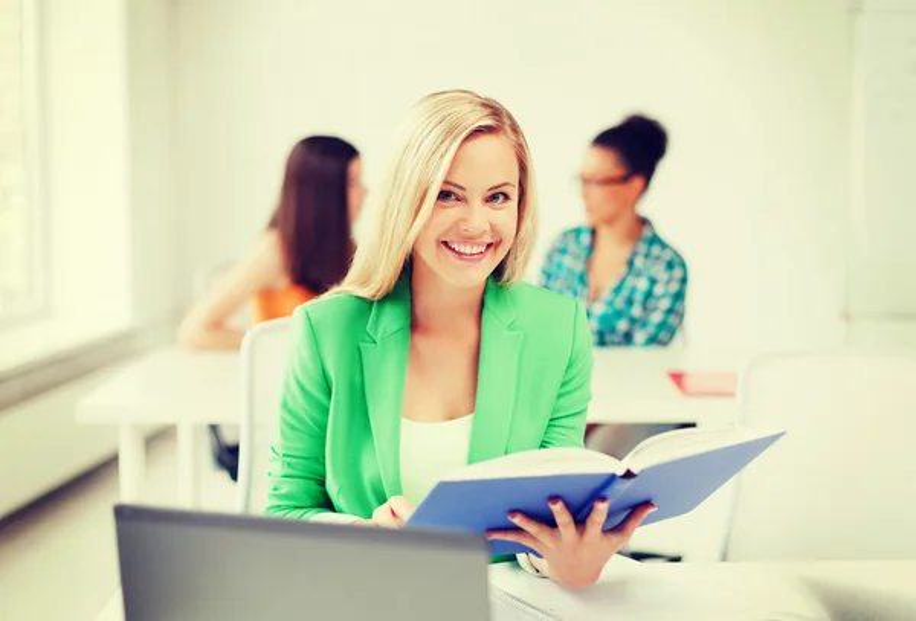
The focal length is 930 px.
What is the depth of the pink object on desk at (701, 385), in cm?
224.8
